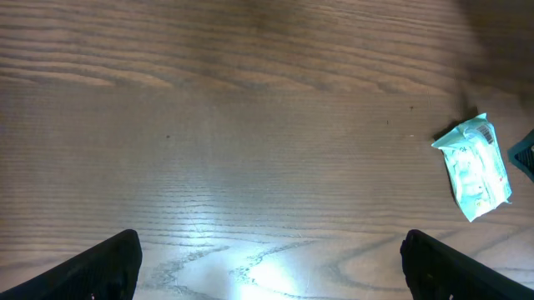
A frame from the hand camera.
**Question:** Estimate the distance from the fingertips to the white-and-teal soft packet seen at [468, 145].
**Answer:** 34.2 cm

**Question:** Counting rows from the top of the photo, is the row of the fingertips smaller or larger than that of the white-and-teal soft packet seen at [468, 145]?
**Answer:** larger

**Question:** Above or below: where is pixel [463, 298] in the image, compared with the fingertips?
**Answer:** below

